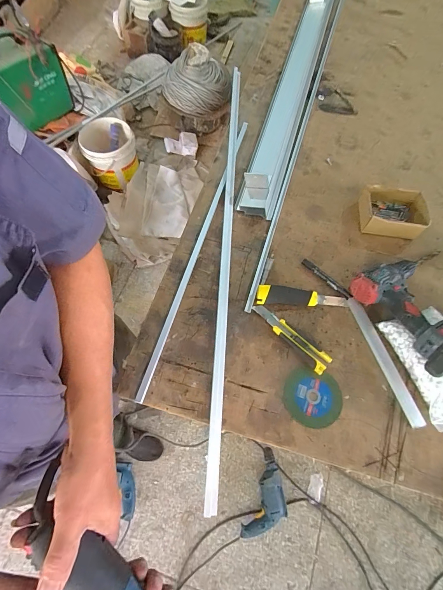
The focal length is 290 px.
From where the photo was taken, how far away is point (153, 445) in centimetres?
121.9

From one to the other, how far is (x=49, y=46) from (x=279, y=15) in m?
1.110

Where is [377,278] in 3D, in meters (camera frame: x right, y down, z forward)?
(0.303, -0.031, 0.564)

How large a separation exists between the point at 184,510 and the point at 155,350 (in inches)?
38.26

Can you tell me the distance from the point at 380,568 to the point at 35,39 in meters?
2.714

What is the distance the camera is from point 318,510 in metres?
1.157

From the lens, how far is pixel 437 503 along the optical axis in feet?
3.809

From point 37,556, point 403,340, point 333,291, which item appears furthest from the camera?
point 333,291

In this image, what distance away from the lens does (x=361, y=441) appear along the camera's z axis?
0.493 meters

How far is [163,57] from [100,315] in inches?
107.10

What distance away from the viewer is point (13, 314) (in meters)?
0.213

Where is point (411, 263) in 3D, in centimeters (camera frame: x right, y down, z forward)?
(39.4, -6.4, 60.2)

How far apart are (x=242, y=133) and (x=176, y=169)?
4.043 feet

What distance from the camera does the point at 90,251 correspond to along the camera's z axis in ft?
1.060

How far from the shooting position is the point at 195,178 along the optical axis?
1844mm

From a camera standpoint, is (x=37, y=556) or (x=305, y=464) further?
(x=305, y=464)

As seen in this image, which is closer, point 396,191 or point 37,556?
point 37,556

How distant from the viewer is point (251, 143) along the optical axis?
79.9 cm

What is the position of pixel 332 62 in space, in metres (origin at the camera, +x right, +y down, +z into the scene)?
(0.376, -0.789, 0.997)

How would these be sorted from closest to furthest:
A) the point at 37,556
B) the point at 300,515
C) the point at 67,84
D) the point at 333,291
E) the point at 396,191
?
the point at 37,556
the point at 333,291
the point at 396,191
the point at 300,515
the point at 67,84

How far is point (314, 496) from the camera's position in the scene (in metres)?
1.151

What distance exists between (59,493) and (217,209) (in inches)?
23.16

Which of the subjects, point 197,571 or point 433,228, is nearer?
point 433,228
